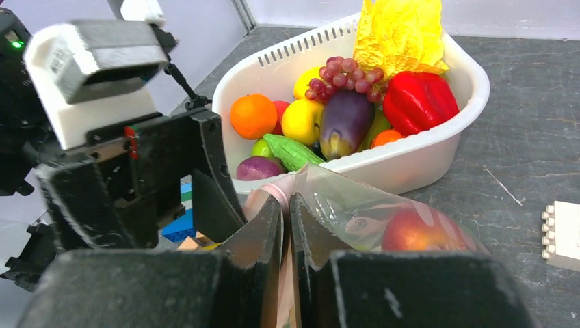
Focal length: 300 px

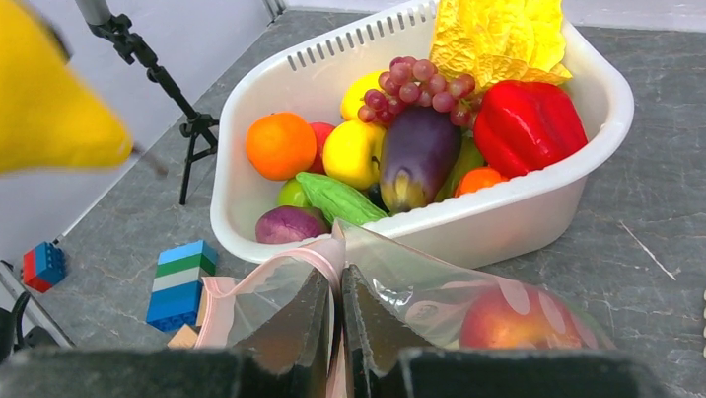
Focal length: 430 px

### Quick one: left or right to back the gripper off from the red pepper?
Left

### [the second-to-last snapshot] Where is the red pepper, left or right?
Right

